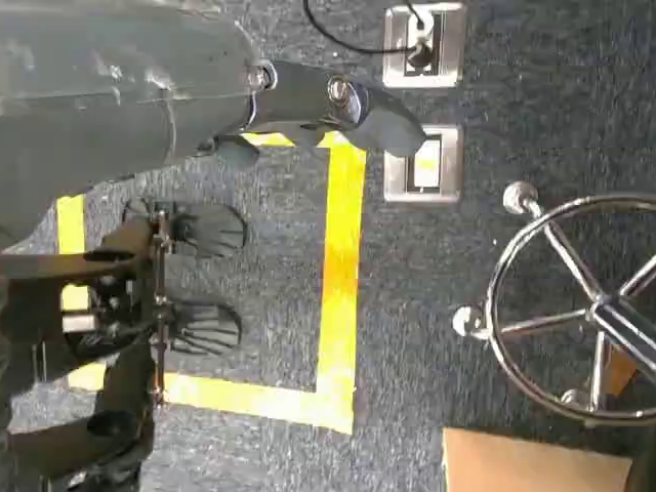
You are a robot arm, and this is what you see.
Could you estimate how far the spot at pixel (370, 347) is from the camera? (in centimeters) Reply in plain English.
The spot at pixel (370, 347) has a depth from the camera of 85.5 centimetres.
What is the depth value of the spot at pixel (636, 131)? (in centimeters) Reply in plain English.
As far as I can tell, the spot at pixel (636, 131) is 69.2 centimetres from the camera.
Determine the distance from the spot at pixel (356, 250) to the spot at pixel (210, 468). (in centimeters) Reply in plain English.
The actual distance between the spot at pixel (356, 250) and the spot at pixel (210, 468) is close to 60.8 centimetres.
